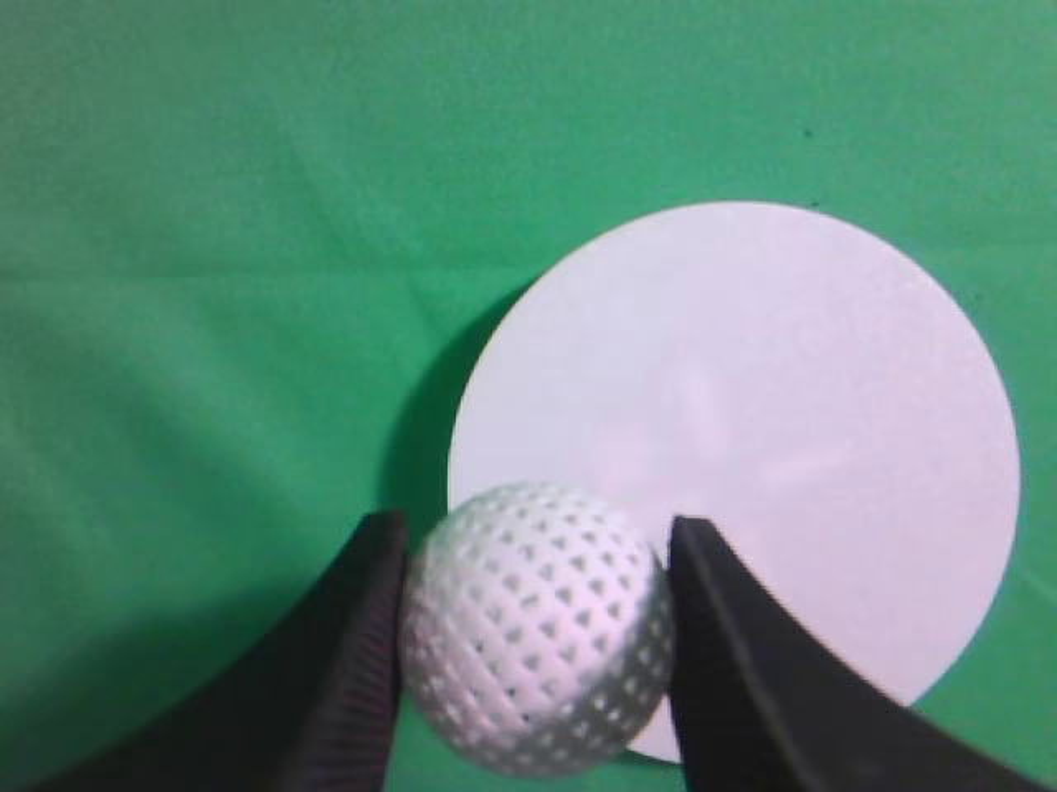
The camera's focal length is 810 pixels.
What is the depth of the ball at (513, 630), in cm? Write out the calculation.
Physical size ≈ 3.4 cm
Edges: (403, 630), (673, 630)
Apparent size = 673 - 403 = 270 px
Distance from the camera = focal length * physical size / apparent size = 810 * 3.4 / 270 = 10.2 cm
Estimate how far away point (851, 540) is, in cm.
17.3
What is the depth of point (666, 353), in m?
0.174
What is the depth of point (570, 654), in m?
0.094
